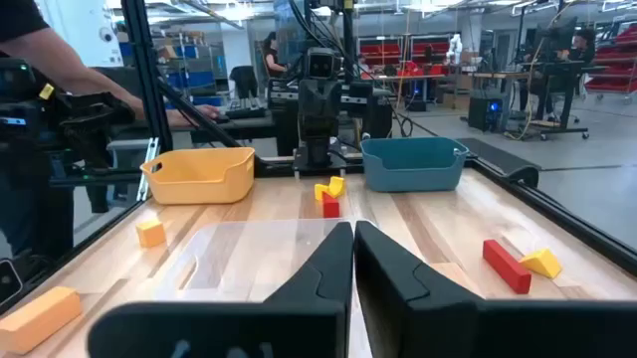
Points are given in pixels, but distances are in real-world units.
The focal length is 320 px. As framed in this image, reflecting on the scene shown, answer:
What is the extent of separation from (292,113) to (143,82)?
54.6cm

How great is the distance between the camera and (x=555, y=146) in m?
3.656

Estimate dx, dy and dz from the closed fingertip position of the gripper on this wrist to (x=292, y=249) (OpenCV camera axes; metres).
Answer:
(-0.051, 0.076, 0.343)

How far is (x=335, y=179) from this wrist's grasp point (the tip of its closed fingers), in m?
0.525

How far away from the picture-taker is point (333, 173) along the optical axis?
0.747 m

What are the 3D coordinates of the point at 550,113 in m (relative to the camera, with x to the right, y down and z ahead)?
(2.910, -0.858, 4.034)

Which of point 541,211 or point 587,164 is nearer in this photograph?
point 541,211

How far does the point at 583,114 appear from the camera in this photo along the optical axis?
174.58 inches

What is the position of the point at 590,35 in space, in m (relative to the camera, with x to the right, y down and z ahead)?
(3.143, -1.707, 3.714)

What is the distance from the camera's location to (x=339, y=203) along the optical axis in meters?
0.591

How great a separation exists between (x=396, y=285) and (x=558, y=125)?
16.519 ft

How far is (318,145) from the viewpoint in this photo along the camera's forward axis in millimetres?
747

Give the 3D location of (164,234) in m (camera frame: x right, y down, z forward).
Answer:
(-0.239, 0.081, 0.491)

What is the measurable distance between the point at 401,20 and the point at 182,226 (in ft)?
14.625

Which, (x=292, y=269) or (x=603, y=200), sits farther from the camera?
(x=603, y=200)

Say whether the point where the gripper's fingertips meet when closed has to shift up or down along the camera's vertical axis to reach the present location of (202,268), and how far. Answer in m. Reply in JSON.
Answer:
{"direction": "down", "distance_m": 0.094}

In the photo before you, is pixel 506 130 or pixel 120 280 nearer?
pixel 120 280

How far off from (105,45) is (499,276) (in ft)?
14.312

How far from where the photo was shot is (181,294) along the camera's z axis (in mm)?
371

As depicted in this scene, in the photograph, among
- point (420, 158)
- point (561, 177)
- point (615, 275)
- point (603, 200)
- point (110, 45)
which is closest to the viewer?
point (615, 275)

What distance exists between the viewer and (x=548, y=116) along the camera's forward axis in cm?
404.7

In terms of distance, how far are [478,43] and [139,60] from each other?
451.6cm

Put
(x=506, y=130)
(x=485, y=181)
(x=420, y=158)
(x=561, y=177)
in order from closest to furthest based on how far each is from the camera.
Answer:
(x=485, y=181)
(x=420, y=158)
(x=561, y=177)
(x=506, y=130)

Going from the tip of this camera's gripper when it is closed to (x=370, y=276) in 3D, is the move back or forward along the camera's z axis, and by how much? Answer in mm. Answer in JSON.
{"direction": "back", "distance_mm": 29}

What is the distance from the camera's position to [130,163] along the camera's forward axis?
30.97 inches

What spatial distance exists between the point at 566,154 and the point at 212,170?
153.66 inches

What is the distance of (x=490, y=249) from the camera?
40.0 centimetres
